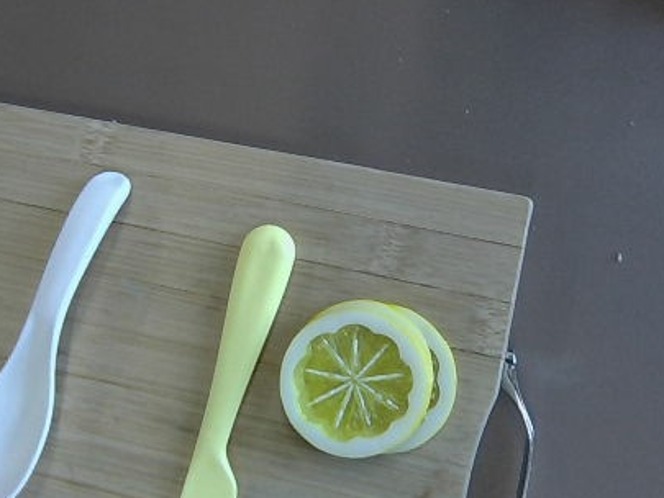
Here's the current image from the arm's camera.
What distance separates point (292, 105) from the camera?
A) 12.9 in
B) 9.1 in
A
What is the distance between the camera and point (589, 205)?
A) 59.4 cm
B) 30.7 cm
B
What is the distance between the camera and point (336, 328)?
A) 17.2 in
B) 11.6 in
B
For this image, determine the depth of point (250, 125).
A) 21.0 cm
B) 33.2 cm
B
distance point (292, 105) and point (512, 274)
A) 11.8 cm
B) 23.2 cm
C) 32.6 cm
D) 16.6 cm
A
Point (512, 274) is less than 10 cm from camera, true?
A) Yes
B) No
B
